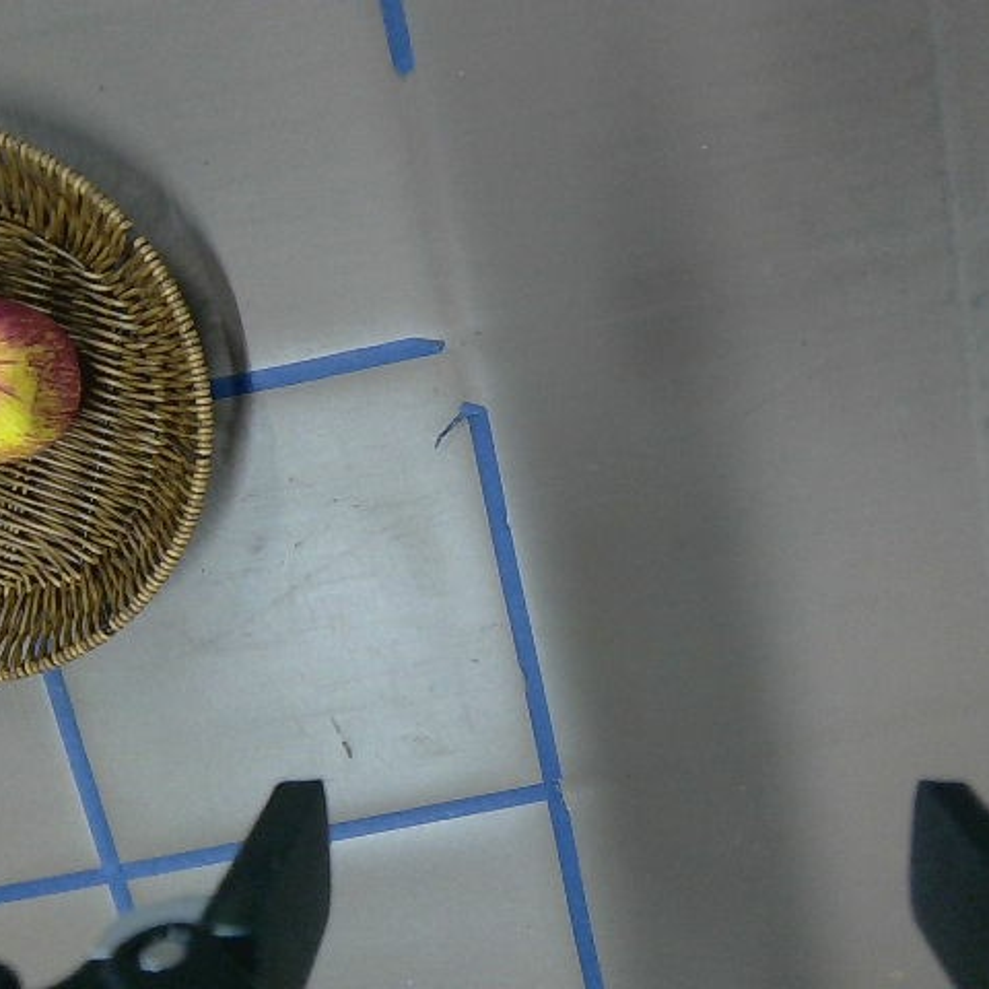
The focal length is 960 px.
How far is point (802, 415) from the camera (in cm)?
46.5
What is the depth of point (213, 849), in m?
0.510
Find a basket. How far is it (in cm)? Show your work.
Location: (1, 571)
Edges: (33, 149), (33, 672)
Size in pixels = 672 - 149 = 523 px
True size ≈ 23.2 cm
Distance from the camera = focal length * true size / size in pixels = 960 * 23.2 / 523 = 42.6 cm
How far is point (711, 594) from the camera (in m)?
0.485
